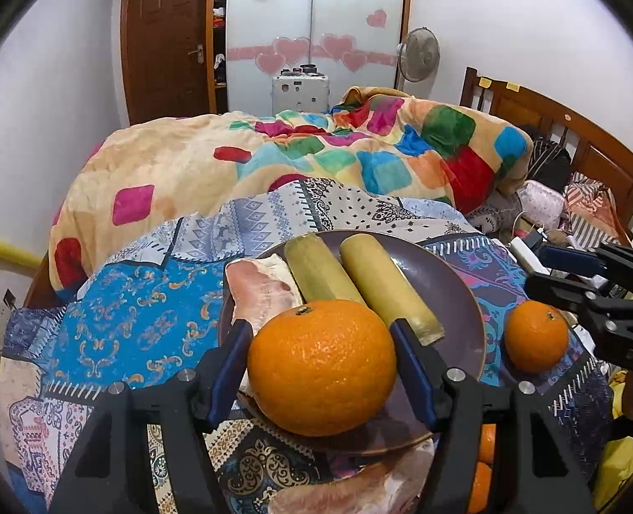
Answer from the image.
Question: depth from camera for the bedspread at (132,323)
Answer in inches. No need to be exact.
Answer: 7 inches.

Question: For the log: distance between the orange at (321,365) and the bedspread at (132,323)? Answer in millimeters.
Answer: 189 millimeters.

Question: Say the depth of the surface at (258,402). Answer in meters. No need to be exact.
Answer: 0.09 meters.

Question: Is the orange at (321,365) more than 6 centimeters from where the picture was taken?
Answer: Yes.

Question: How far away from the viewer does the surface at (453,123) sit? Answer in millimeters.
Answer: 539 millimeters.

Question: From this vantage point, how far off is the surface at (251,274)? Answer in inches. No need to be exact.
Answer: 8 inches.

